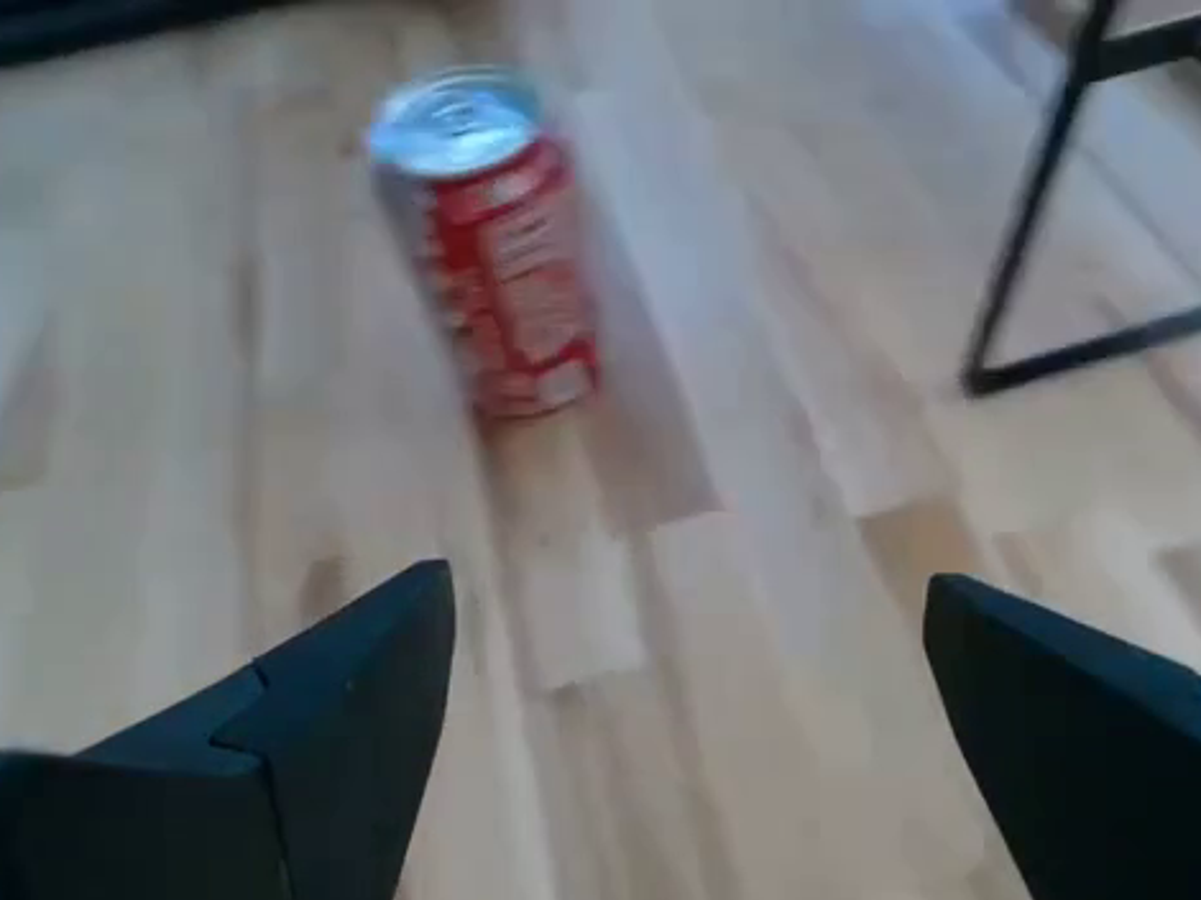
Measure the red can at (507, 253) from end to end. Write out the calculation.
True size ≈ 12.9 cm
Edges: (429, 80), (574, 401)
Size in the image = √((574 - 429)² + (401 - 80)²) = 352 px
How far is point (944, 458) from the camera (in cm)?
31.6
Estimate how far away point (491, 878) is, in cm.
25.1
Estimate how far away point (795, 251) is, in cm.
38.3
